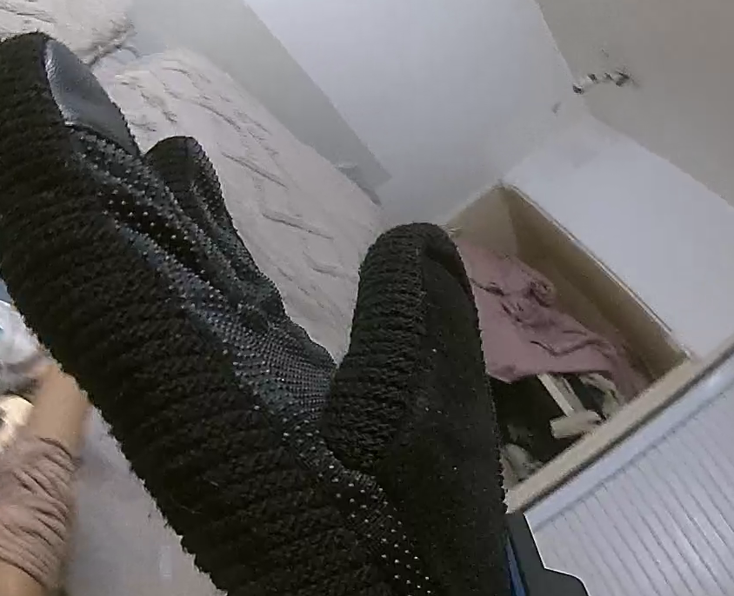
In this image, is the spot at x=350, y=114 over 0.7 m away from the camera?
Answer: yes
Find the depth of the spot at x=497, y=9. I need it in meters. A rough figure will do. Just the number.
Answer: 1.2
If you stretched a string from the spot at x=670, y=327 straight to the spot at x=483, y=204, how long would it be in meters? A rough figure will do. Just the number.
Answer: 0.7
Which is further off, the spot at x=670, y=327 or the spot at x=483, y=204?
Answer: spot at x=483, y=204
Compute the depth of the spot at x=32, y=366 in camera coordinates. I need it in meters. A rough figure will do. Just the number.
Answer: 0.4
